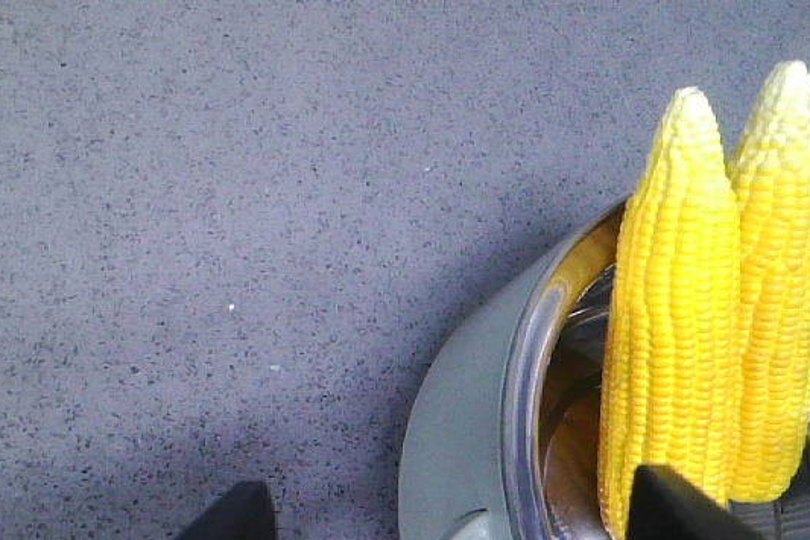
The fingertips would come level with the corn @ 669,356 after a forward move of one hundred forty-five millimetres.
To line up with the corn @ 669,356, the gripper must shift right.
